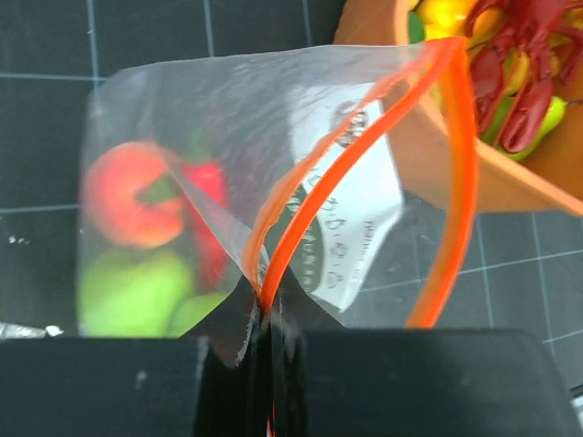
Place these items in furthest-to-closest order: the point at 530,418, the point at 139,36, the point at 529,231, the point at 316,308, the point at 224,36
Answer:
the point at 529,231
the point at 224,36
the point at 139,36
the point at 316,308
the point at 530,418

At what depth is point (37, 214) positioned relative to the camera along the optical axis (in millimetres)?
321

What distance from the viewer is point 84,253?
0.327 meters

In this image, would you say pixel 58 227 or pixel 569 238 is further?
pixel 569 238

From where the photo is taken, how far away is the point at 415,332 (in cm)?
3.5

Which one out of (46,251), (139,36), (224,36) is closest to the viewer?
(46,251)

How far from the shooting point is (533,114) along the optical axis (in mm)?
411

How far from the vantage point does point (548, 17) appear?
41.3 cm

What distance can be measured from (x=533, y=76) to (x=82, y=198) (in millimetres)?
433

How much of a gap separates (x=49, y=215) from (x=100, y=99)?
0.346 ft

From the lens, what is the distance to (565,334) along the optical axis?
572 mm

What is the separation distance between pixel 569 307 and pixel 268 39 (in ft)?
1.741

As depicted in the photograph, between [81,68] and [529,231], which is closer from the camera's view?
[81,68]

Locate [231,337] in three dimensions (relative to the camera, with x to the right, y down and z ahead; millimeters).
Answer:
(-12, 24, 84)

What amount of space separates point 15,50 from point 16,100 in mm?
41

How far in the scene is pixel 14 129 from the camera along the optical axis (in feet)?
1.048

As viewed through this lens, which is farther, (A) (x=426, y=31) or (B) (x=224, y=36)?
(A) (x=426, y=31)

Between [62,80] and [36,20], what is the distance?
5.2 centimetres

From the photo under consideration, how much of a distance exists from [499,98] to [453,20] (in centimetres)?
9.8

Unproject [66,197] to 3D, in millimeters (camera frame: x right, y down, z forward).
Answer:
(-182, -17, 331)

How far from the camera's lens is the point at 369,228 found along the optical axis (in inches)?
8.03

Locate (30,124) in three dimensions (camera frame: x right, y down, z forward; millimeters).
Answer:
(-208, -75, 324)

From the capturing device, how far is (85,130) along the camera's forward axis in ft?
1.120
